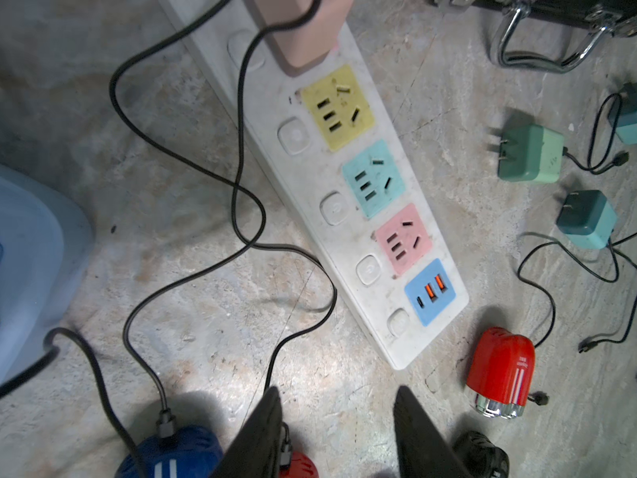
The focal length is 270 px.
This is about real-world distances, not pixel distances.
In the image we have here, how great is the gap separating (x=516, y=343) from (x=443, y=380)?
0.068 m

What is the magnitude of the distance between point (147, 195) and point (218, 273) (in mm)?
55

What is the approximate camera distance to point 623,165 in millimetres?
283

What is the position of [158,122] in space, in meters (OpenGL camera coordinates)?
(-0.085, 0.059, -0.152)

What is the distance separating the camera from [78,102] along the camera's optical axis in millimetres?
142

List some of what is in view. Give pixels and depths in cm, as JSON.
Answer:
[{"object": "power strip", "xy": [374, 232], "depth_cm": 16.4}]

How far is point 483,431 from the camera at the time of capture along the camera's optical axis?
0.250 m

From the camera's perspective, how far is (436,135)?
8.08 inches

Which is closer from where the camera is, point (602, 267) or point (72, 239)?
point (72, 239)

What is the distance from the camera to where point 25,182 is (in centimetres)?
12.4

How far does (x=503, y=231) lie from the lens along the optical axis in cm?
23.6

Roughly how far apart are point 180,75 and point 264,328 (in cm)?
14.6

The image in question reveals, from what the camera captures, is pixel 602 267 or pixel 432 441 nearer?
pixel 432 441

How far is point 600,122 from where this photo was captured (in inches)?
10.41

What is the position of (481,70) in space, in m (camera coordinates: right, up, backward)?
(0.135, 0.130, -0.212)

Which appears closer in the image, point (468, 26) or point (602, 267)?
point (468, 26)

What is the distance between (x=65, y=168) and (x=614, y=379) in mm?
577

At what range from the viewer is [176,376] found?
6.53 inches
